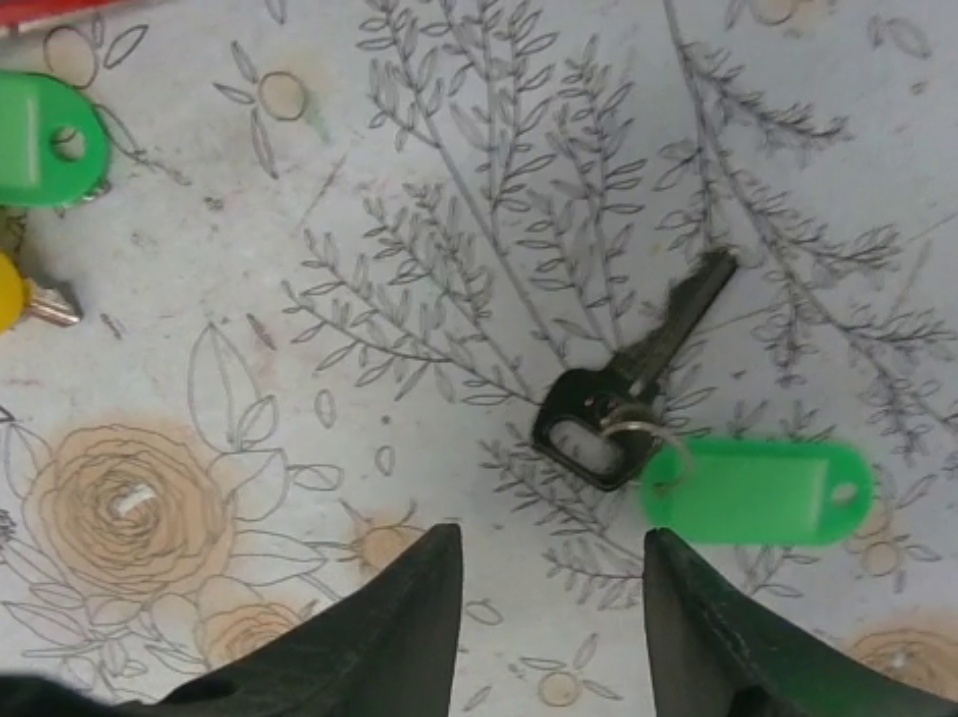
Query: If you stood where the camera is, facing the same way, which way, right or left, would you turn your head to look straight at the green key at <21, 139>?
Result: Left
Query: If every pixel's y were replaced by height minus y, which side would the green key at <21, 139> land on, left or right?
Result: Left
